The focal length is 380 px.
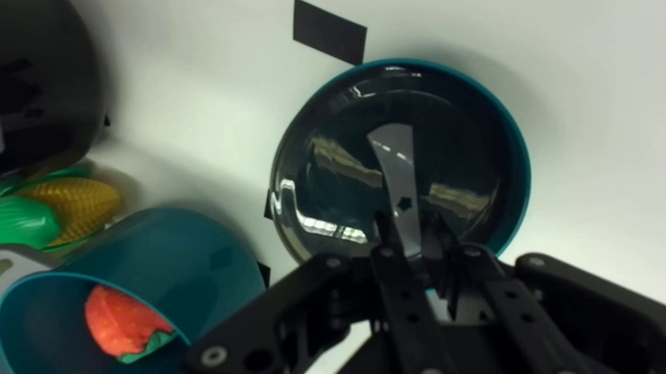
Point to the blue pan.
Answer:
(522, 207)

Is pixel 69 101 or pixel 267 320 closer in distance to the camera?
pixel 267 320

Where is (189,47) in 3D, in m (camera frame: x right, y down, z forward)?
(-0.073, -0.072, 0.194)

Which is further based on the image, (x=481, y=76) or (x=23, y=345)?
(x=23, y=345)

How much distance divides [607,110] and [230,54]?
0.18 meters

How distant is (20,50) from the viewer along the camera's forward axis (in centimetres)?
14.9

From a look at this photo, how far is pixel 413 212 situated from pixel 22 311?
0.20 meters

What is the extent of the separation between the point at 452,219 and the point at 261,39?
12.5cm

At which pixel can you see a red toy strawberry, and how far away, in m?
(125, 322), 0.214 m

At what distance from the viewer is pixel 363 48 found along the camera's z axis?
0.18 metres

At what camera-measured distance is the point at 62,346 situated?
21.7cm

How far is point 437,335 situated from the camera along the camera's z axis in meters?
0.08

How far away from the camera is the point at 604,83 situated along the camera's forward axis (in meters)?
0.17

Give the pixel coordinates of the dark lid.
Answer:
(346, 202)

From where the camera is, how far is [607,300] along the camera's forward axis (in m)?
0.10

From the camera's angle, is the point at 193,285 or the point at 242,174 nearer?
the point at 193,285

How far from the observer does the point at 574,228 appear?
0.631 feet

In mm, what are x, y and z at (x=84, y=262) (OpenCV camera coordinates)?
(-109, 32, 166)

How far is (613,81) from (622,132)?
0.93 inches

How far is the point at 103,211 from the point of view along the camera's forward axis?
0.729 feet

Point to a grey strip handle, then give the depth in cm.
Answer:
[398,166], 16.3 cm
